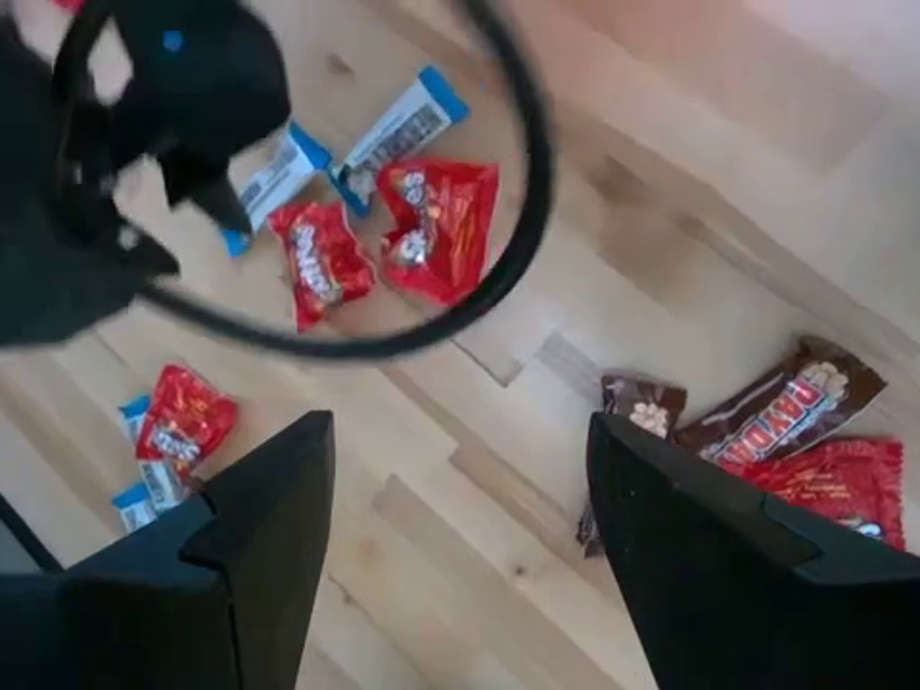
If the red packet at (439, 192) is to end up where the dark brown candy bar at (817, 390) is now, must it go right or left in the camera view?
right

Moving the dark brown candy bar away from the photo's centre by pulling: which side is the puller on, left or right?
right

